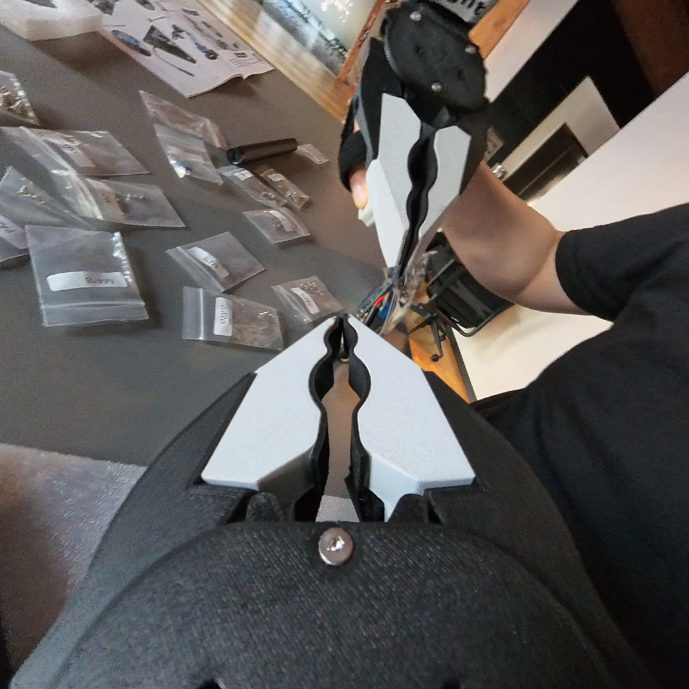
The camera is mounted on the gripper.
[request] Using depth, how far is the spot at (460, 18) from the spot at (669, 82)?
[reply] 618.8 cm
[request] Guess how far the spot at (69, 321) is from the lens.
[reply] 13.4 cm
[request] What's the additional depth of the spot at (669, 82) compared with the spot at (460, 18)?
[reply] 348.5 cm
[request] How far away from the viewer does the spot at (647, 121) sit?
[reply] 215.2 cm
